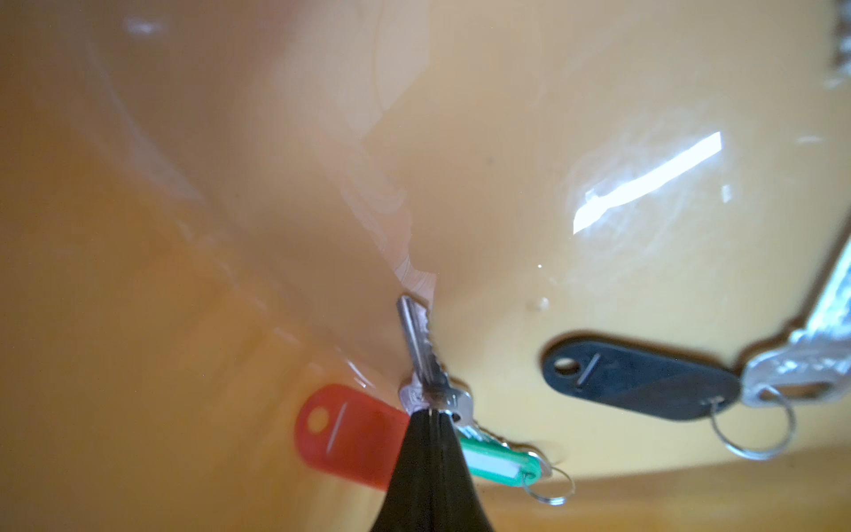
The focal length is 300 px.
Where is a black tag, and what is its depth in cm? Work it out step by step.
Location: (618, 375)
Edge pixels: (544, 357), (733, 402)
Size in the image = √((733 - 544)² + (402 - 357)²) = 194 px
True size ≈ 5.0 cm
Distance from the camera = focal length · true size / size in the image = 300 · 5.0 / 194 = 7.7 cm
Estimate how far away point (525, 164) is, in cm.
5.6
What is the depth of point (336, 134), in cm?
5.9
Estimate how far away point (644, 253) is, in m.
0.06
